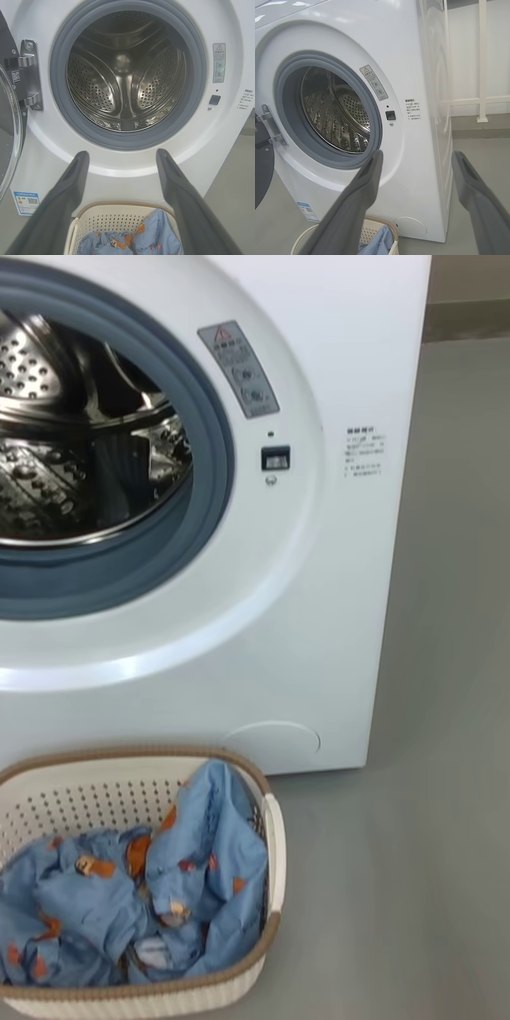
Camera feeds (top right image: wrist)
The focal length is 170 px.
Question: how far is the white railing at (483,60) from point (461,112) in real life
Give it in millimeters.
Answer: roughly 392 millimeters

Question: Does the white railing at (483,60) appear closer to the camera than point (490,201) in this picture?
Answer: no

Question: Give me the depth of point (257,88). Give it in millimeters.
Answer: roughly 569 millimeters

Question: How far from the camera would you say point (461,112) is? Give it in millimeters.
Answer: roughly 1286 millimeters

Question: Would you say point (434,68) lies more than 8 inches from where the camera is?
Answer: yes

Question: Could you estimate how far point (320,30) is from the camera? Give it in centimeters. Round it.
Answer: roughly 41 centimeters

